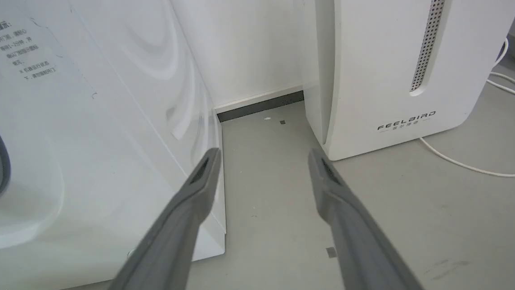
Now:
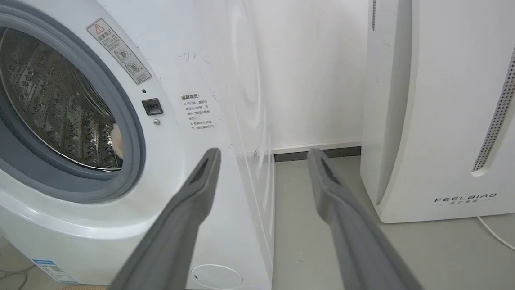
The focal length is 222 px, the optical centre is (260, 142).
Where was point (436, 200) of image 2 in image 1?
[378, 128]
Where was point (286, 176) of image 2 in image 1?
[233, 135]
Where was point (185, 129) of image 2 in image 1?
[17, 81]
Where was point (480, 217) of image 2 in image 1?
[422, 138]
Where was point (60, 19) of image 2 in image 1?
out of view
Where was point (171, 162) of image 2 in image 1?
[34, 136]
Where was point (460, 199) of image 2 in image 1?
[401, 123]
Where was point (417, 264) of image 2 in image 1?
[367, 194]
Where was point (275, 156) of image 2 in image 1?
[219, 115]
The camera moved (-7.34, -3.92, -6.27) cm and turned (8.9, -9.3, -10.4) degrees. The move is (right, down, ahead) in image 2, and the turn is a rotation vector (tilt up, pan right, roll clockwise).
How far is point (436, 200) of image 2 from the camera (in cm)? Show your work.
Match in image 1: (378, 128)
Lens distortion: small
With the camera's turn undone = (378, 128) rotated by (-8.9, 9.3, 10.4) degrees = (428, 191)
Parallax in y = 191 - 200 = -9 px, too small to triangulate
Depth ≈ 53.1 cm
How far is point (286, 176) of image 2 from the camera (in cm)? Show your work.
Match in image 1: (233, 135)
Lens distortion: small
With the camera's turn undone = (233, 135) rotated by (-8.9, 9.3, 10.4) degrees = (268, 168)
Parallax in x = 268 - 286 = -18 px
Pixels from centre = 268 - 260 = 8 px
Depth = (focal length * move right - pixels from centre * move ahead) / parallax = (222 * (-7.34) - 8 * (-6.27)) / (-18) = (-1629.48 - (-50.16)) / (-18) = -1579.32 / (-18) = 87.7 cm
